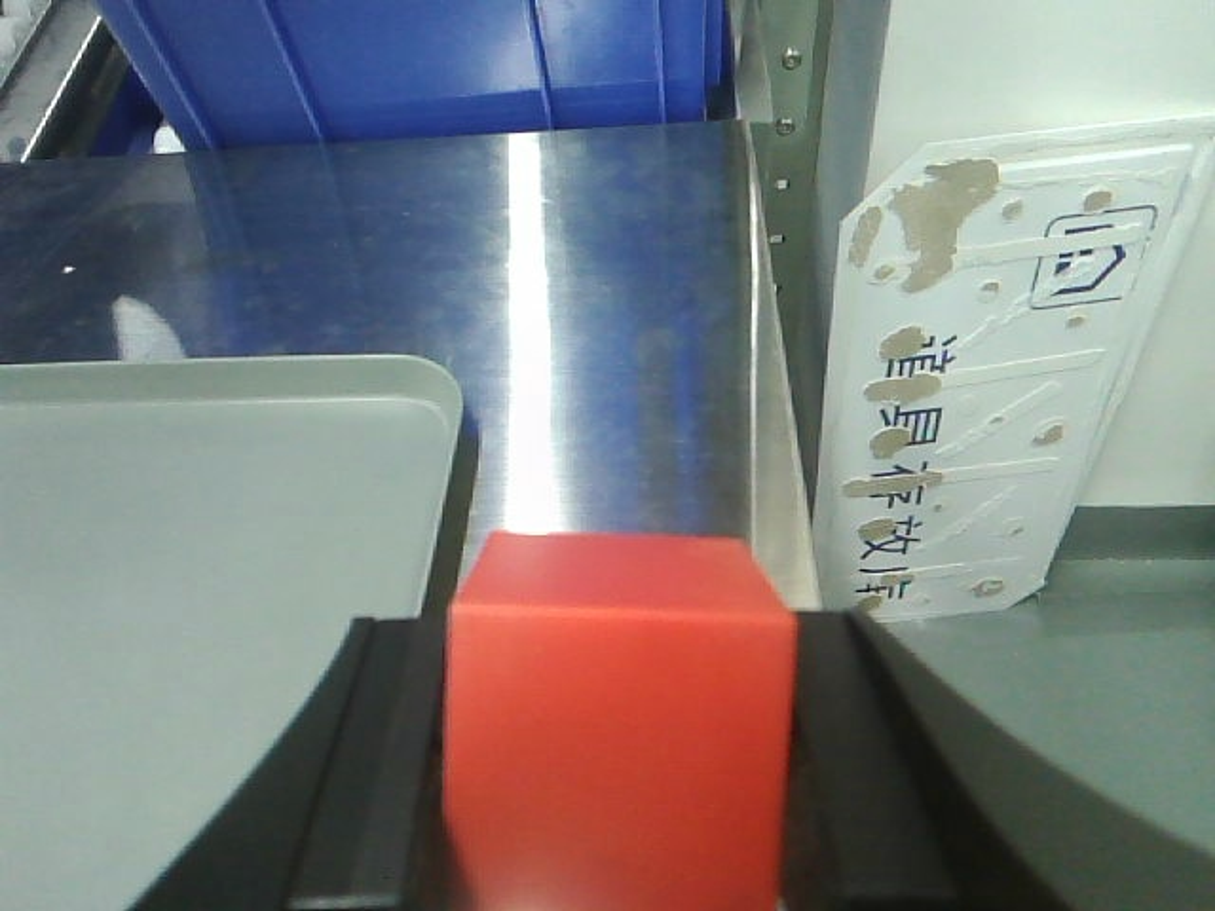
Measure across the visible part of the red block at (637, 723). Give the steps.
Actual size ~ 3.2 cm
Endpoints: (444, 720), (790, 726)
Size in the image = sqrt((790 - 444)**2 + (726 - 720)**2) = 346 px
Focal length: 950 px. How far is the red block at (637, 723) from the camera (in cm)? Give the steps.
Depth = focal length * actual size / size in the image = 950 * 3.2 / 346 = 8.8 cm
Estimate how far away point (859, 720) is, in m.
0.09
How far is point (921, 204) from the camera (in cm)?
77.9
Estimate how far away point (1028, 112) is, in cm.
73.3
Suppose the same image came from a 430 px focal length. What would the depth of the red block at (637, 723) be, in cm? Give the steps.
Depth = focal length * actual size / size in the image = 430 * 3.2 / 346 = 4.0 cm
